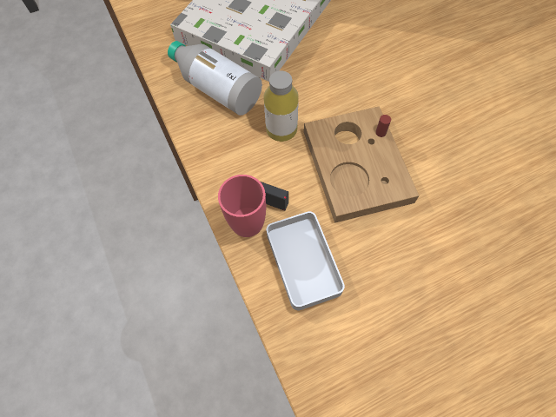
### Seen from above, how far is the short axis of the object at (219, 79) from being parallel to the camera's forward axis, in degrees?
38

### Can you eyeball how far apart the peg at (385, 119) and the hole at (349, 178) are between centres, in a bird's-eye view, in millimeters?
91

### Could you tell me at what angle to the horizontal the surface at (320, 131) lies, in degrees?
0

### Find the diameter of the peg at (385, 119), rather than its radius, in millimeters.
16

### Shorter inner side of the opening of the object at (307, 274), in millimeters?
65

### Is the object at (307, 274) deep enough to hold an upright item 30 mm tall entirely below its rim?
No

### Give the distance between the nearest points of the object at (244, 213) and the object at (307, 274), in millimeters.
7

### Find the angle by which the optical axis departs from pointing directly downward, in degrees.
25

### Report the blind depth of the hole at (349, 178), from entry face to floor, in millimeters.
6

